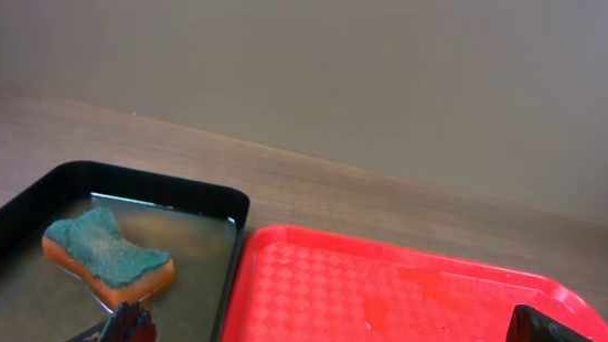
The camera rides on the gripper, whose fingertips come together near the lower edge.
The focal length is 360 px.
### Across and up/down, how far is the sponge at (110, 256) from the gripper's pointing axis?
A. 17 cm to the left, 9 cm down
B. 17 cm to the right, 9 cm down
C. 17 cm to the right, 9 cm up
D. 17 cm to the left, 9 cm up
A. 17 cm to the left, 9 cm down

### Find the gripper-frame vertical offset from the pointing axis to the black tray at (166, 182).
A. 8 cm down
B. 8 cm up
A. 8 cm down

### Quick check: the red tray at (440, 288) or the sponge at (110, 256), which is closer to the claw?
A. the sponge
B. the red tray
A. the sponge

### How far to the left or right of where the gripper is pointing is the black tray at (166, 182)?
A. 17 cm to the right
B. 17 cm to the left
B. 17 cm to the left

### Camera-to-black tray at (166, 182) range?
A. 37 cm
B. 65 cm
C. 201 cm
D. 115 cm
A. 37 cm

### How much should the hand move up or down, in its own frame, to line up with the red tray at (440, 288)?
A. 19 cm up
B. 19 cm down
B. 19 cm down

